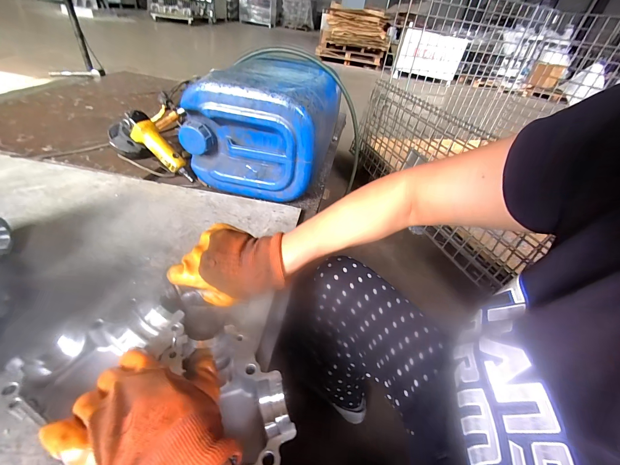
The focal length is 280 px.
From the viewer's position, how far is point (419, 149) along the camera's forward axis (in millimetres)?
1164

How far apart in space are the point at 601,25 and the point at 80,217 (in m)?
2.349

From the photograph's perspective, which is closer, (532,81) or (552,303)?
(552,303)

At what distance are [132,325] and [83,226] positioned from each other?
28.3 centimetres

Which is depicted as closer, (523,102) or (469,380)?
(469,380)

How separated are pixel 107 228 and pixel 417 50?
5.171ft

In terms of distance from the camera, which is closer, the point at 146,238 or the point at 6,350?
the point at 6,350

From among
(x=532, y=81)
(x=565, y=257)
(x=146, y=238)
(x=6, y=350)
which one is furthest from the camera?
(x=532, y=81)

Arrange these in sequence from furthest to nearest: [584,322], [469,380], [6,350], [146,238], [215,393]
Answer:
[146,238] → [6,350] → [215,393] → [469,380] → [584,322]

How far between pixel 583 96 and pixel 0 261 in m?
2.196

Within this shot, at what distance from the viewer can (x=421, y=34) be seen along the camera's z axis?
139.8 centimetres

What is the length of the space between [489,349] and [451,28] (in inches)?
69.61

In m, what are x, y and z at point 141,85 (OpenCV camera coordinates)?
(-0.700, -0.614, 1.166)

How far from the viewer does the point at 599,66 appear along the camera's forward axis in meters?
1.419

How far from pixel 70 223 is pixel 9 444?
0.356 meters

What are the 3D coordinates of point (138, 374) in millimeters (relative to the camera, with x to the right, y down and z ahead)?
(-145, 120, 236)

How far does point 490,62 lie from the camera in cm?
162.3

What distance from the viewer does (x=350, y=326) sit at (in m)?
0.483

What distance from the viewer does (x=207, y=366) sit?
0.952 ft

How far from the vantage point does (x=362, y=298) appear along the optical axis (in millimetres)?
468

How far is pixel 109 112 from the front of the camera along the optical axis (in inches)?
36.02

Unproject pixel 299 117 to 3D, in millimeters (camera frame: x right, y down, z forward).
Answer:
(-20, -215, 520)

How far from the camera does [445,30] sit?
1.446m
